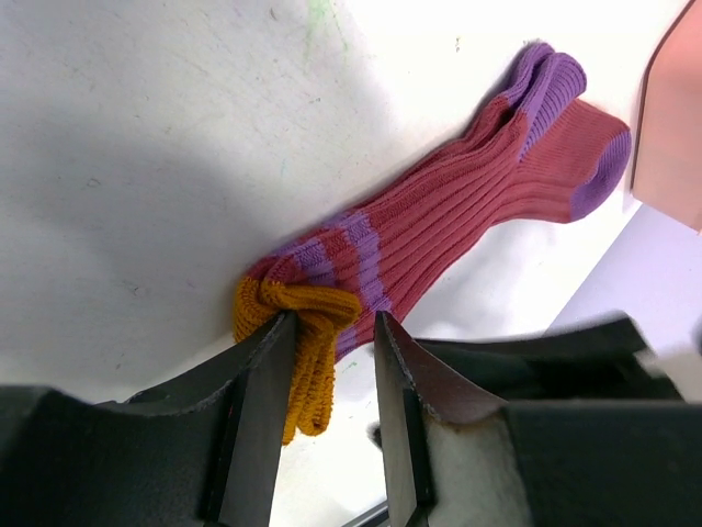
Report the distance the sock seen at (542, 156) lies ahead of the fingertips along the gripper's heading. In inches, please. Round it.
4 inches
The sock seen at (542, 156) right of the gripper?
yep
